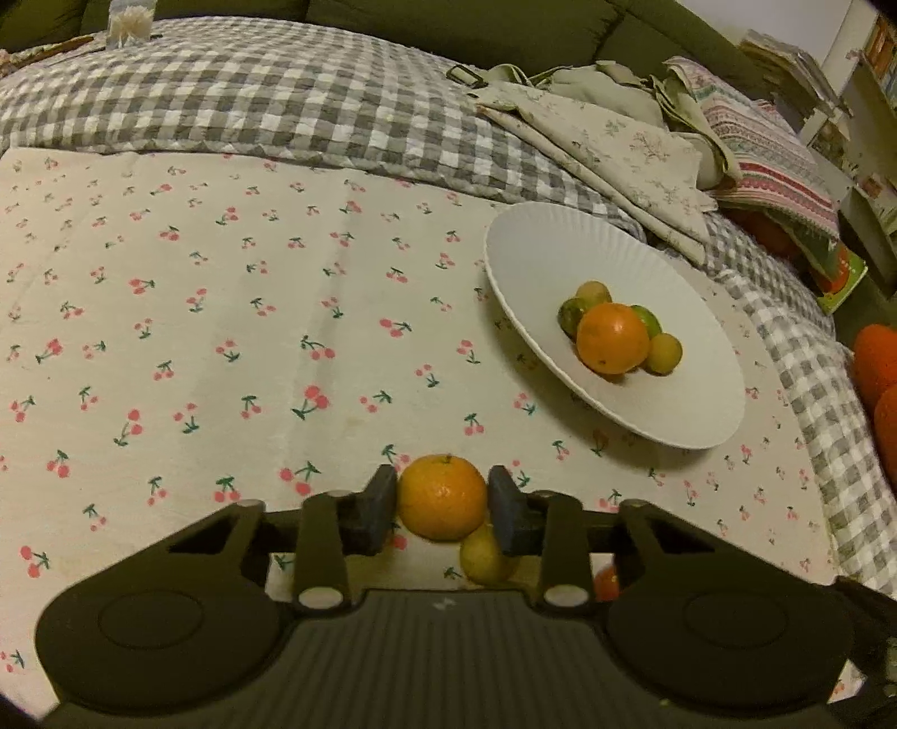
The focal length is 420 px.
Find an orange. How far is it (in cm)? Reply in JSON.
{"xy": [440, 489], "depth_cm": 14.8}
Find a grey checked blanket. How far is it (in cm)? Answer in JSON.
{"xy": [309, 95], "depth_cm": 28.4}
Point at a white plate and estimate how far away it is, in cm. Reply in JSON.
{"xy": [543, 249], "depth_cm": 28.4}
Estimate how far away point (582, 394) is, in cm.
18.5
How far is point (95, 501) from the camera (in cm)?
12.0
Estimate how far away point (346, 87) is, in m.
0.301
